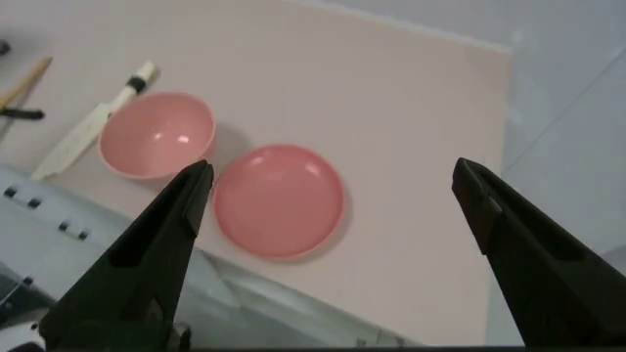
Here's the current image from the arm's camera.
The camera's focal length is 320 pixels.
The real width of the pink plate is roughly 170 mm.
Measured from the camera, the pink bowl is 473 mm away.
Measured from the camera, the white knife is 502 mm away.
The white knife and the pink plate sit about 331 mm from each other.
